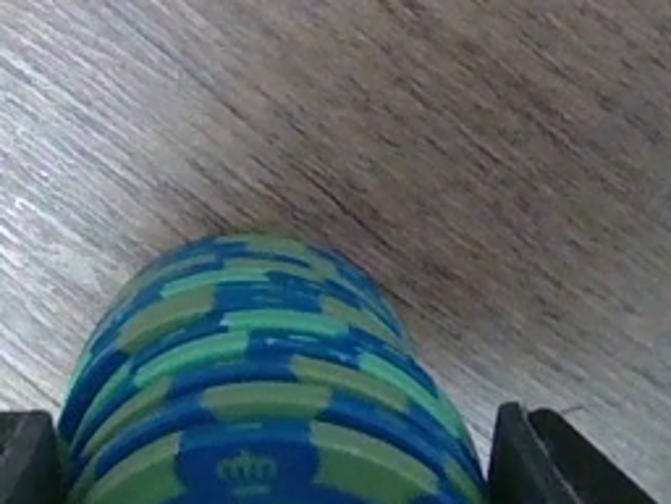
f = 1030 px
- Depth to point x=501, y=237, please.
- approximately 4.7 in
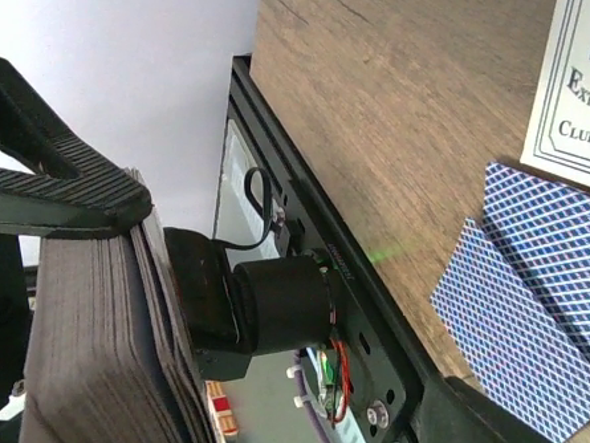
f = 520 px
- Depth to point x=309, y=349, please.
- approximately 15.7 in
